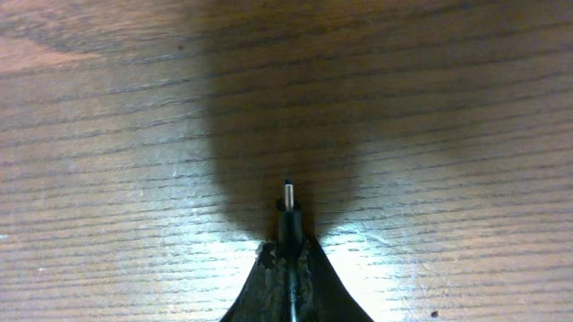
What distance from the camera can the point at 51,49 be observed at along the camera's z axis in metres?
0.077

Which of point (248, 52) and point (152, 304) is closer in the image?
point (248, 52)

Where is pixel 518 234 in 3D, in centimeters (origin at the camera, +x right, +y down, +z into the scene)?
(7.3, 2.3, 8.9)

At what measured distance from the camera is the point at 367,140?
0.081 m

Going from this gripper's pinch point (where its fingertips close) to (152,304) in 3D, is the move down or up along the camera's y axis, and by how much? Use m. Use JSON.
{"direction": "down", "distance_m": 0.020}

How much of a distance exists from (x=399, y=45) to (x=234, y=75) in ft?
0.139

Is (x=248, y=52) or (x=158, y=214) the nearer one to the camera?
(x=248, y=52)

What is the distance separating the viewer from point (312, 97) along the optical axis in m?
0.077

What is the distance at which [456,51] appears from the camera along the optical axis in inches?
2.79

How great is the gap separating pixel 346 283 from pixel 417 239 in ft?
0.093

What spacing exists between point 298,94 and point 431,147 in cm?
4.0

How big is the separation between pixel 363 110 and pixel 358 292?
0.065 m

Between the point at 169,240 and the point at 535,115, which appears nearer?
the point at 535,115

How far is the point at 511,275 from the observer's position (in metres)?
0.095

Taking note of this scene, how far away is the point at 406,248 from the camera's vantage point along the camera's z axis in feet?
0.307

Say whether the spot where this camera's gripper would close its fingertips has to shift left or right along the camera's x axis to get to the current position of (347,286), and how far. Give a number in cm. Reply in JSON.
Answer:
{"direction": "right", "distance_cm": 2.2}

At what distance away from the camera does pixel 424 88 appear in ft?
0.245

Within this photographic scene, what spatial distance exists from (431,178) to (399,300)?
0.048m

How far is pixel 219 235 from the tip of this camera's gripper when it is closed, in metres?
0.023

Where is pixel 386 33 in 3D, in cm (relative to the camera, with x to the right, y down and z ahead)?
(2.5, -3.1, 7.0)

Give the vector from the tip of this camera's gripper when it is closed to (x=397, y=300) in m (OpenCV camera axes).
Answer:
(0.040, 0.015, 0.007)

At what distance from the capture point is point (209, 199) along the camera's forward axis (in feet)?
0.298

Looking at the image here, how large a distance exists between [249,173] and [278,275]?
0.097 ft

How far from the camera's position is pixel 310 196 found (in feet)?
0.290

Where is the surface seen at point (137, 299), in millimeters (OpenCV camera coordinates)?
(-55, 53, 109)
